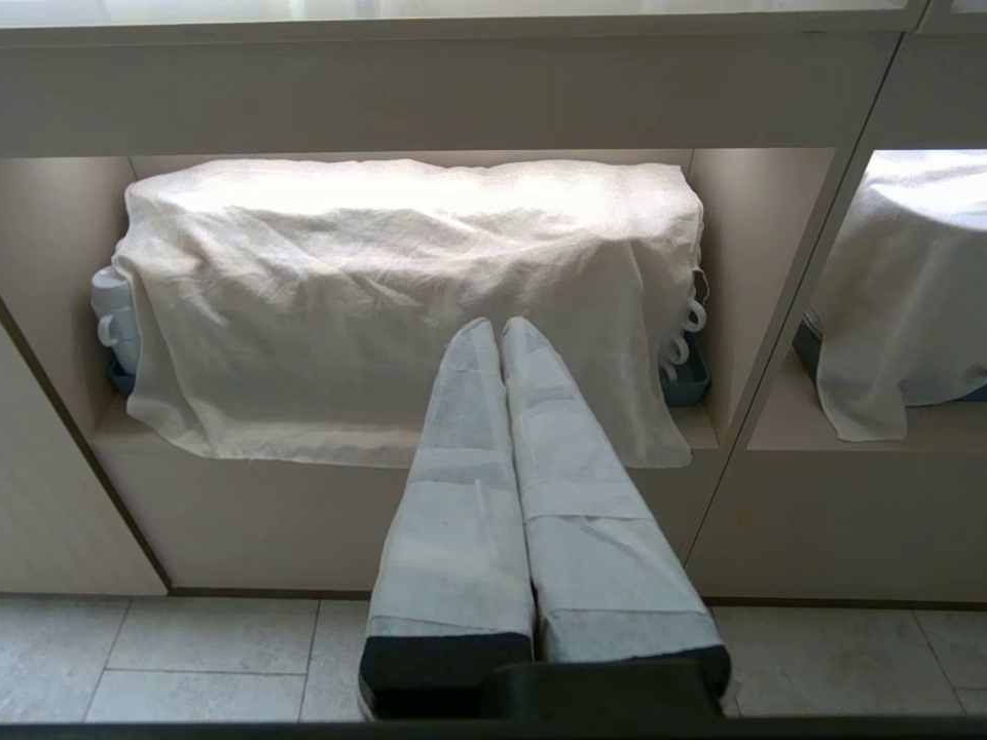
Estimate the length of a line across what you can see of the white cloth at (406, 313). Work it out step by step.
True span ≈ 67.3 cm
Edges: (136, 312), (683, 315)
Apparent span = √((683 − 136)² + (315 − 312)²) = 547 px
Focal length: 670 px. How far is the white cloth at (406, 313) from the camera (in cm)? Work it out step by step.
Distance = focal length × true span ÷ apparent span = 670 × 67.3 ÷ 547 = 82.4 cm
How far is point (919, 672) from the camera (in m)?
1.025
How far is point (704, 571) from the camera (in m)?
1.030
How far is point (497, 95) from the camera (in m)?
0.534
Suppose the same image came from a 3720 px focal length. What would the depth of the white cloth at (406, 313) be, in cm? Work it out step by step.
Distance = focal length × true span ÷ apparent span = 3720 × 67.3 ÷ 547 = 457.7 cm
